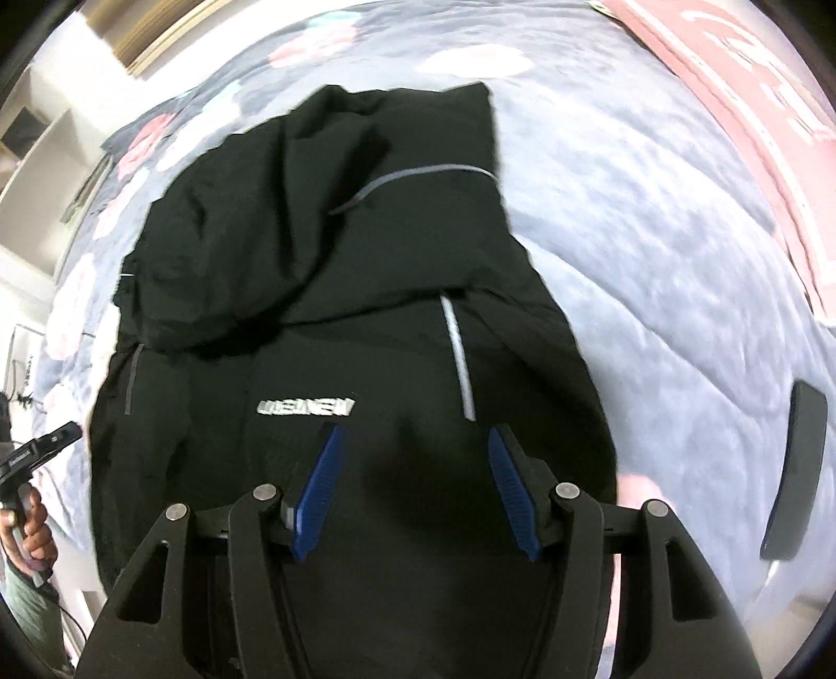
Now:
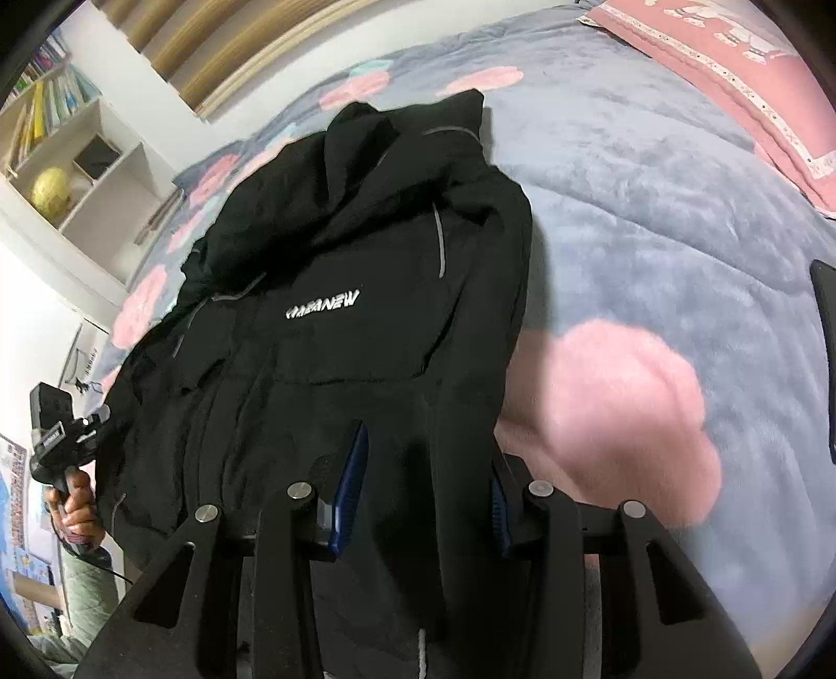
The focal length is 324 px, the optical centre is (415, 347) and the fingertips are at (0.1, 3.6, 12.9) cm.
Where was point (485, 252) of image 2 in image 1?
[518, 392]
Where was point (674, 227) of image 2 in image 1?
[694, 348]
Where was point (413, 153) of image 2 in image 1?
[420, 220]
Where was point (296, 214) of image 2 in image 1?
[256, 294]
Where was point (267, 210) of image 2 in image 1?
[218, 295]
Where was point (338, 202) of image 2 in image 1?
[311, 267]
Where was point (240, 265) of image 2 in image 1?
[188, 347]
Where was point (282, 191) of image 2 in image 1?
[235, 259]
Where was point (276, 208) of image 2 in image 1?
[230, 290]
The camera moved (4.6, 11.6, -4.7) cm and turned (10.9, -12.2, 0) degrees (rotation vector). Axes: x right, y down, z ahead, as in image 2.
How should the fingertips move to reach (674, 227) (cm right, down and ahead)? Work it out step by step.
Match in image 1: (694, 348)
Lens distortion: too large to triangulate
Depth by eye ~ 16.1 cm
Right of the camera ~ 18.2 cm
Down from the camera ~ -8.5 cm
From the fingertips = (right, down, depth) - fingertips = (18.2, -8.5, 16.1) - (0.1, 3.6, 12.9) = (18.1, -12.1, 3.2) cm
Between the fingers? no
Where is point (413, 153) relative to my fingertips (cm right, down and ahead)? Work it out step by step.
Match in image 1: (420, 220)
Lens distortion: too large to triangulate
Depth by eye ~ 24.7 cm
Right of the camera ~ -0.2 cm
Down from the camera ~ -17.0 cm
From the fingertips = (right, down, depth) - fingertips = (-0.2, -17.0, 24.7) - (0.1, 3.6, 12.9) = (-0.3, -20.6, 11.8) cm
Between the fingers? no
